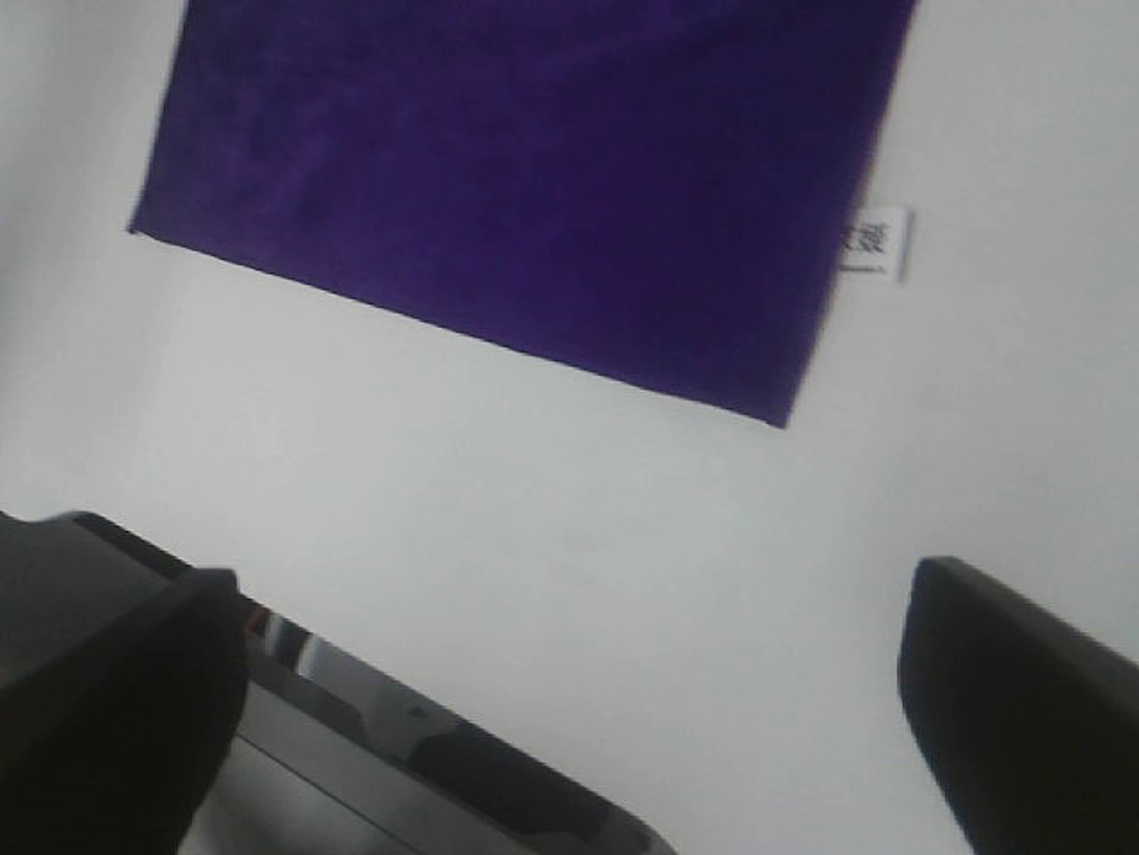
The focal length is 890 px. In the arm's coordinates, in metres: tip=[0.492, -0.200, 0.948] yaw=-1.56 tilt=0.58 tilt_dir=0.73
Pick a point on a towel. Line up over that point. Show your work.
Towel: at (534, 179)
Going straight down, the gripper lands at: (787, 525)
Gap right in the image ≈ -0.092 m
Gap up in the image ≈ 0.127 m
Image right, in the arm's axes = (cos(yaw), sin(yaw)) = (cos(-1.56), sin(-1.56)) = (0.011, -1.000)
Image up, in the arm's axes = (-sin(yaw), cos(yaw)) = (1.000, 0.011)
Move = gap right × image right + gap up × image up = -0.092 × (0.011, -1.000) + 0.127 × (1.000, 0.011) = (0.126, 0.093) m
Target = tip + move = (0.492, -0.200) + (0.126, 0.093) = (0.618, -0.107) m
Length of the move = √(0.126² + 0.093²) = 0.157 m
Lined up before moving (within 0.02 m)? 0.157 ≥ 0.02, so no
